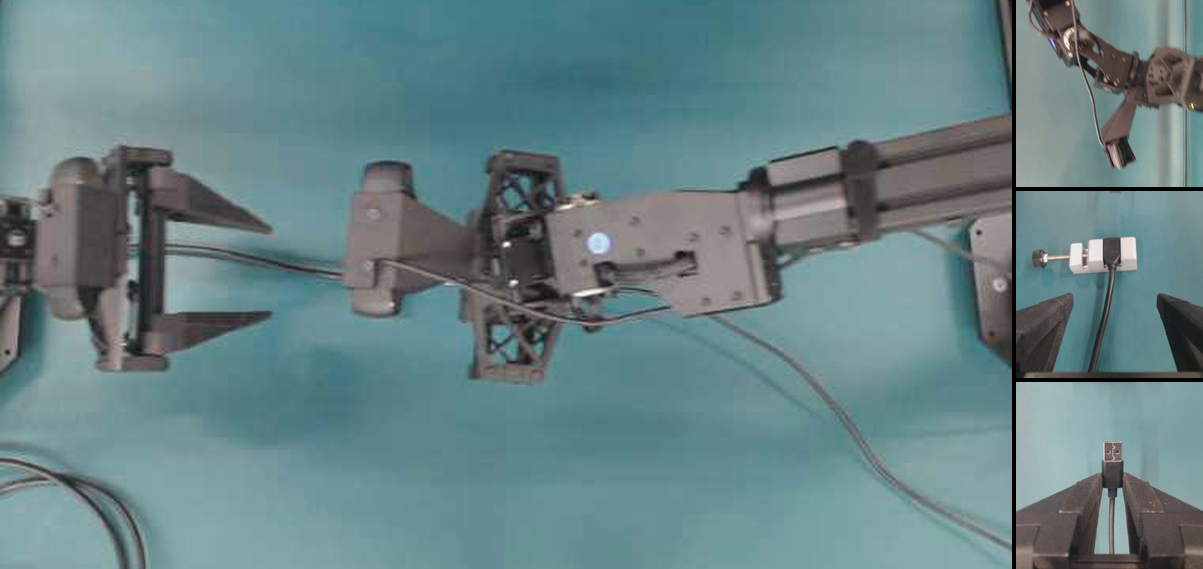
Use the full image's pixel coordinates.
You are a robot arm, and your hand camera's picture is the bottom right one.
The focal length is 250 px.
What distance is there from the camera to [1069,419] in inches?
8.10

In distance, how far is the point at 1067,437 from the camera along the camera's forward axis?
0.679ft

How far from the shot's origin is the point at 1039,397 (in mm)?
200

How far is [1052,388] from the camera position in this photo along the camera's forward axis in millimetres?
199

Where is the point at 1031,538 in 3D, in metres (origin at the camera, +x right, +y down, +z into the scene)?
(-0.023, 0.018, 0.073)

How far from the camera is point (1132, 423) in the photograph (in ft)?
0.693

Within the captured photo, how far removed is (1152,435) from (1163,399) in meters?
0.030

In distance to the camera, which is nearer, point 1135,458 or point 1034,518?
point 1034,518

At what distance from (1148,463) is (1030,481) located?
0.327 ft

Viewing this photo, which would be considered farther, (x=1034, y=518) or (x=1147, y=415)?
(x=1147, y=415)

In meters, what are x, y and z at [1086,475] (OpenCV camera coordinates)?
(-0.019, 0.000, 0.210)

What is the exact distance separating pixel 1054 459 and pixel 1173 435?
102 mm

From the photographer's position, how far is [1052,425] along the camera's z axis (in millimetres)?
205

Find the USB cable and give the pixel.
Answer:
[1113, 466]

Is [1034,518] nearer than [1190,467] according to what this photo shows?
Yes

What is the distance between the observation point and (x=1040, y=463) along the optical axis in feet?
0.679

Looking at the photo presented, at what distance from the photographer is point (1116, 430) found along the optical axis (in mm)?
210

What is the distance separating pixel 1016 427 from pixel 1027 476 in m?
0.040
